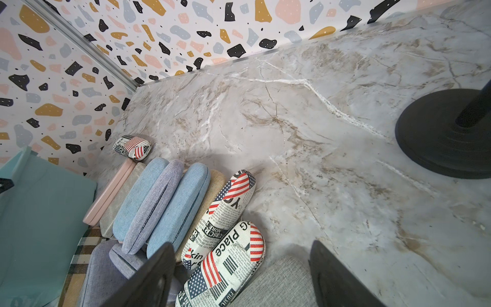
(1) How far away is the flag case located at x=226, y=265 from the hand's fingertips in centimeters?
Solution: 16.7
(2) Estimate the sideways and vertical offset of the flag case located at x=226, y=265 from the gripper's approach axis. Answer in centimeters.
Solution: left: 2.2, then down: 14.4
